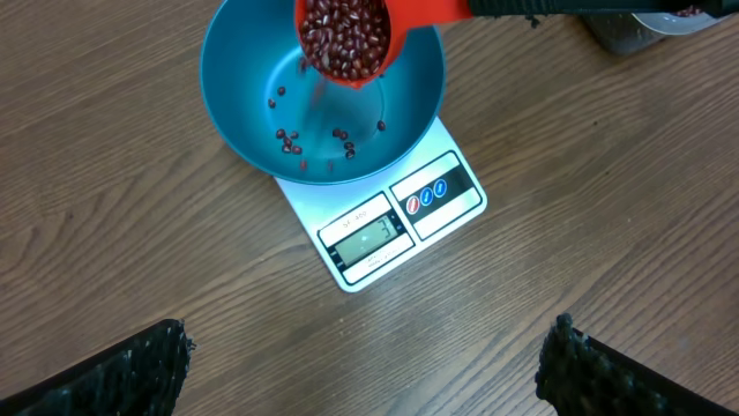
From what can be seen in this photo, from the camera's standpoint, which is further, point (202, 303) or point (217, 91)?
point (202, 303)

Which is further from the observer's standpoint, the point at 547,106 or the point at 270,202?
the point at 547,106

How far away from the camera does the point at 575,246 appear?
350mm

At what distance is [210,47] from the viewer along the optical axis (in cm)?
25.5

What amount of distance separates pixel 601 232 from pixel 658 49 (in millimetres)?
208

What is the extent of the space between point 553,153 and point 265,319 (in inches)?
12.21

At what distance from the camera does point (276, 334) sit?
1.061 feet

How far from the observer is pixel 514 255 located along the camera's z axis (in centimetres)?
34.5

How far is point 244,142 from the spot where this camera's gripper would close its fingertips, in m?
0.212

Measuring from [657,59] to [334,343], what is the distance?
430mm

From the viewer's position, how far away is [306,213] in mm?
318

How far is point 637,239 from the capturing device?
0.354 metres

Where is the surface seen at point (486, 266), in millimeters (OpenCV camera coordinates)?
(105, 52, 342)

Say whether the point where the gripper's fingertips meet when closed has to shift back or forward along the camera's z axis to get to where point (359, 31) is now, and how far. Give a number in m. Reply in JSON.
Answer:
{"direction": "forward", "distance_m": 0.107}

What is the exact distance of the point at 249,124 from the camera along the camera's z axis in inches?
11.67

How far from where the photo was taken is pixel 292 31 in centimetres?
31.2

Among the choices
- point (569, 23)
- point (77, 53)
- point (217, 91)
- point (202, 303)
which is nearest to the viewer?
point (217, 91)

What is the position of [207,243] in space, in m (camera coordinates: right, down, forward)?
(-0.146, 0.030, 0.332)

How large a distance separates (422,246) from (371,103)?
0.132 metres

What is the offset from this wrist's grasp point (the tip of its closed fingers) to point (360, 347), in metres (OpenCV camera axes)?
(-0.008, 0.086, 0.230)

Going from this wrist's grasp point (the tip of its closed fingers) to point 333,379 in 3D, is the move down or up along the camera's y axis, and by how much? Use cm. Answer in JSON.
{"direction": "down", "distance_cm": 11.2}

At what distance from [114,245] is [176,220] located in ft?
0.185

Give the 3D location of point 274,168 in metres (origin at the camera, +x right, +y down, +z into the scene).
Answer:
(-0.070, -0.030, 0.272)

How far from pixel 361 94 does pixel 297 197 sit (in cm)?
10.5

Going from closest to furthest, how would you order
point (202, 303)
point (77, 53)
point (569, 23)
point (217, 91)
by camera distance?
point (217, 91) < point (202, 303) < point (77, 53) < point (569, 23)

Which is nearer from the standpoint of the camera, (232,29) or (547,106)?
(232,29)

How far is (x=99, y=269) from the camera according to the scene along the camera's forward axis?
324mm
